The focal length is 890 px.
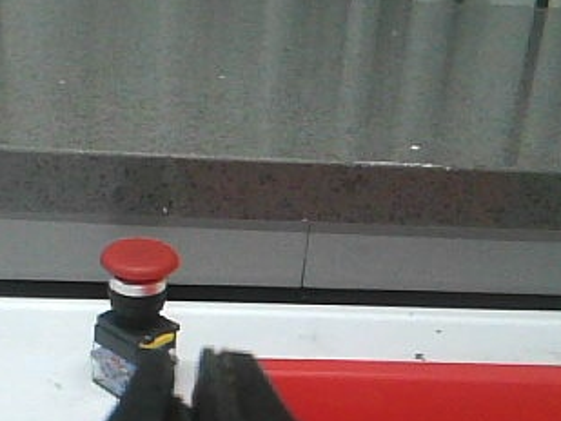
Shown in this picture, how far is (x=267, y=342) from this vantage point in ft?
1.688

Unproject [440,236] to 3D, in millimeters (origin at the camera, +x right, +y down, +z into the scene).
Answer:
(98, 16, 560)

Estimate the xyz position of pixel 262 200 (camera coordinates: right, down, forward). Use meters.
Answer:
(-0.011, -0.006, 0.532)

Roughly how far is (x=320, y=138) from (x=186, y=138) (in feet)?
0.280

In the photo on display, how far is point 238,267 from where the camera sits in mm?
558

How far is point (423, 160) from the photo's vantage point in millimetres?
541

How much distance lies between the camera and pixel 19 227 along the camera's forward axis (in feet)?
1.718

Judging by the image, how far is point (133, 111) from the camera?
1.916 ft

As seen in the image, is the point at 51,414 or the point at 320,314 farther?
the point at 320,314

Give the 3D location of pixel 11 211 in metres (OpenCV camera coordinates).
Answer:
(-0.159, 0.001, 0.517)

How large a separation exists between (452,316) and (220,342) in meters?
0.153

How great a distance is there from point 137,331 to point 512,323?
0.250 metres

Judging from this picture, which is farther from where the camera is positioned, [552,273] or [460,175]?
[552,273]

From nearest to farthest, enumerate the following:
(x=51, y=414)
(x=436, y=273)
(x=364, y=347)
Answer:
(x=51, y=414)
(x=364, y=347)
(x=436, y=273)

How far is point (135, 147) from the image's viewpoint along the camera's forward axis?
20.52 inches

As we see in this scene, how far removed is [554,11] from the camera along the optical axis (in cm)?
106.4

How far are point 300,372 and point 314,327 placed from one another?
0.107 m

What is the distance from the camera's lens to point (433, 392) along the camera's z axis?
43.8cm

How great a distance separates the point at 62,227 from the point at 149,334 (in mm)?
127

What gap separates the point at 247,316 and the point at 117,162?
0.123 meters

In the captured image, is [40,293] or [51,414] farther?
[40,293]

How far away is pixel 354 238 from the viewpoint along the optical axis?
1.822 feet

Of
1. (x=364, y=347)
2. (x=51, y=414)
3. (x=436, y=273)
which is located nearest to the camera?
(x=51, y=414)
